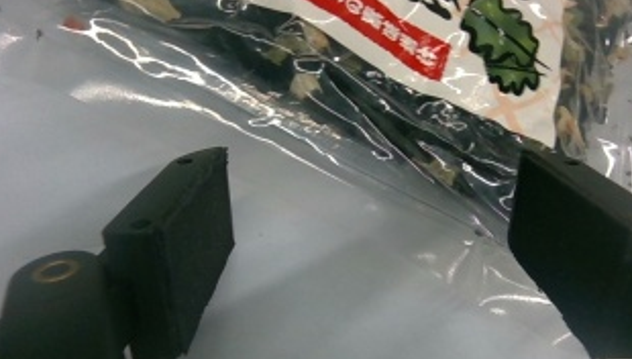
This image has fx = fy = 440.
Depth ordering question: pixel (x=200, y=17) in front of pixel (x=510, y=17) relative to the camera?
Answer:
Yes.
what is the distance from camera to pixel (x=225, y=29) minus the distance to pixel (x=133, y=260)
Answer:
4.0 centimetres.
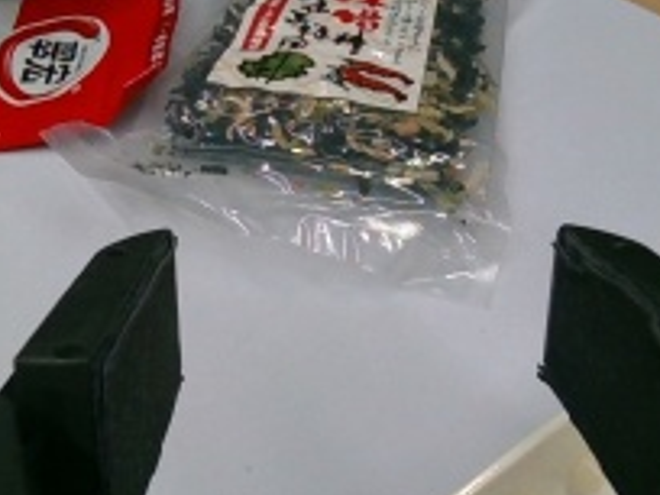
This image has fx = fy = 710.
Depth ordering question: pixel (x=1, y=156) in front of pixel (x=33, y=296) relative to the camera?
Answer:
No.
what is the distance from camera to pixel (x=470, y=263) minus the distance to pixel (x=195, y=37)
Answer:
-8.6 centimetres.
